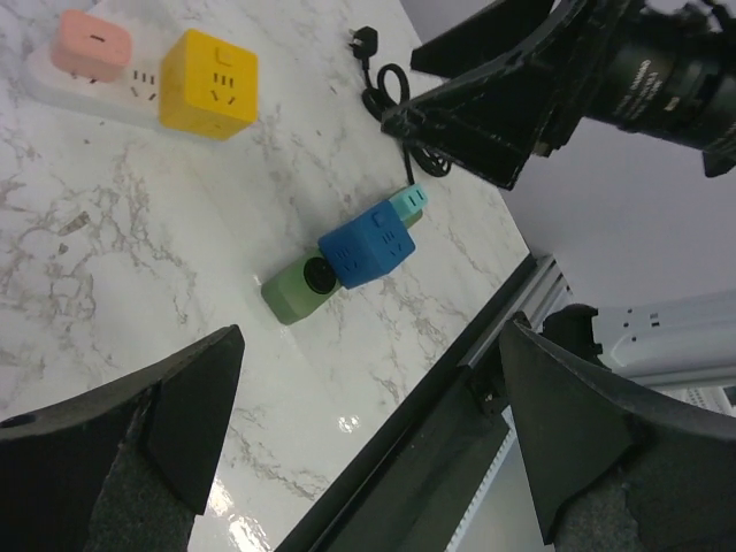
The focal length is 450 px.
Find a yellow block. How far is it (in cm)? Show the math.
Position in the image: (208, 74)
Edge pixels: (161, 73), (257, 97)
Apparent size = sqrt((257 - 161)^2 + (97 - 73)^2) = 99 px
True size ≈ 8.0 cm
Depth = focal length * true size / apparent size = 450 * 8.0 / 99 = 36.4 cm
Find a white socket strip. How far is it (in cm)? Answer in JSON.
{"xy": [127, 100], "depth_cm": 35.8}
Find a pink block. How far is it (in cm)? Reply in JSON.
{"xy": [93, 48], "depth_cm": 30.2}
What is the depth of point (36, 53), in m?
0.32
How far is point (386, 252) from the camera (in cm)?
41.9
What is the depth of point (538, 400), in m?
0.11
